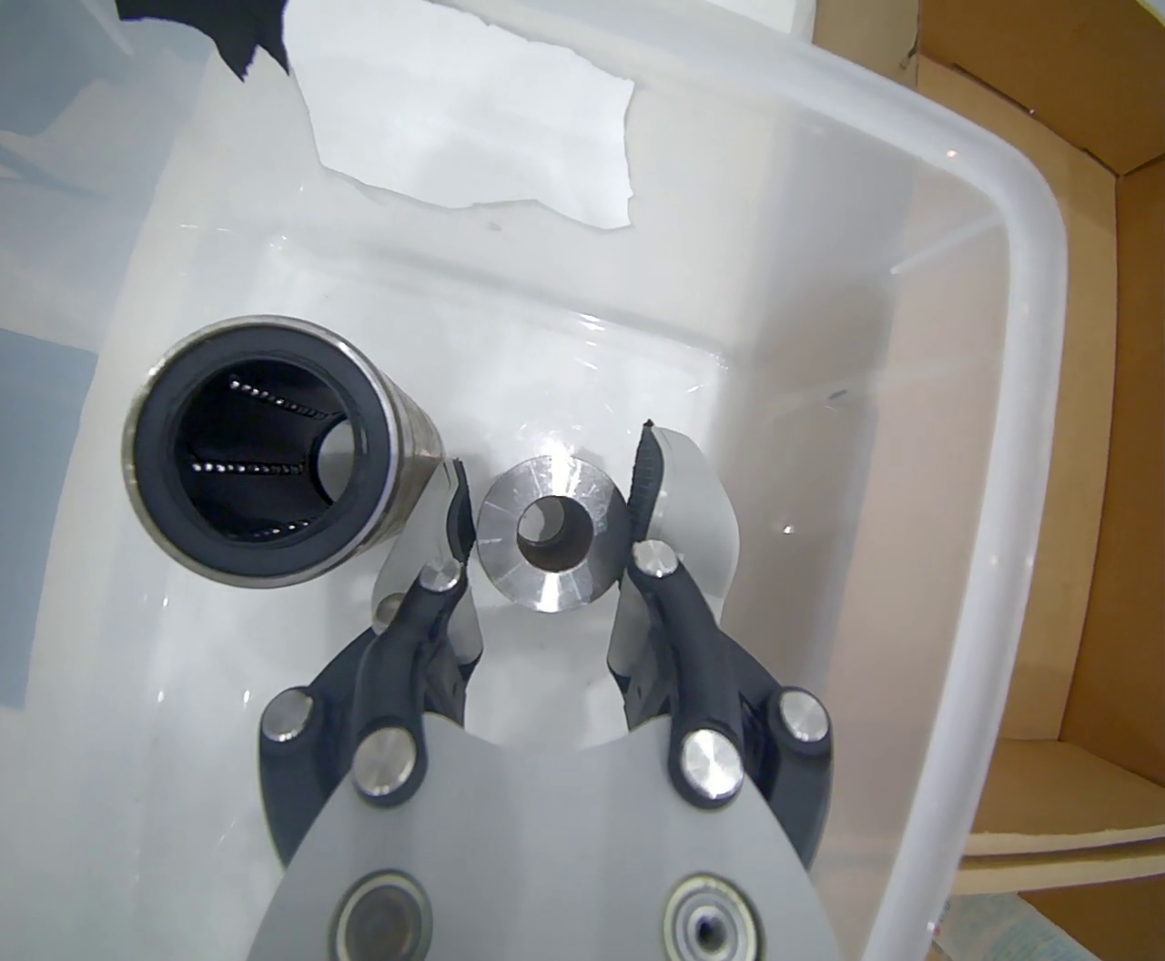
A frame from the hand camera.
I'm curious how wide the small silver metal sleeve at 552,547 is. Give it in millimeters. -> 36
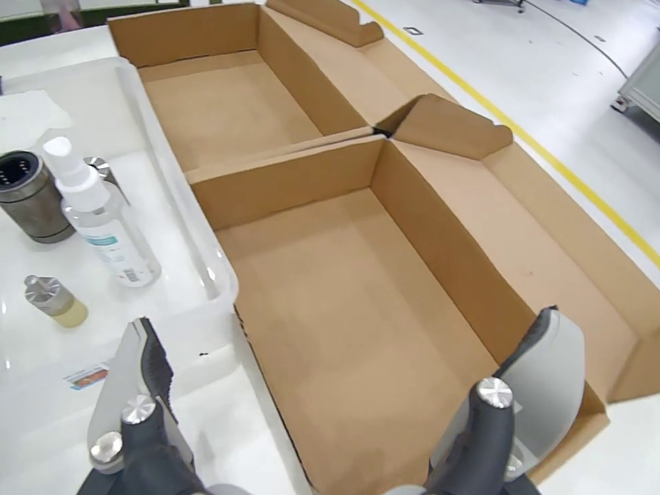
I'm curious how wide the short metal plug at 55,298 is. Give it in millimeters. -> 26
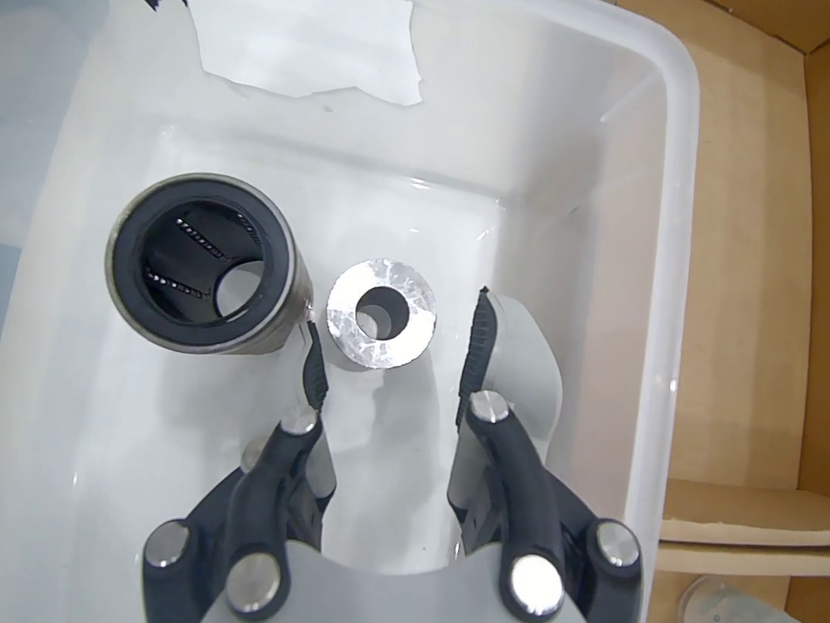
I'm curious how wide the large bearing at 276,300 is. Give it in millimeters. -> 53
